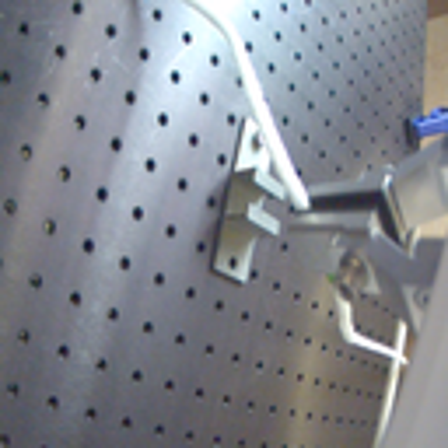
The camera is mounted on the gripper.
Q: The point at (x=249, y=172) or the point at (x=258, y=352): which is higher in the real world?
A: It's the point at (x=249, y=172).
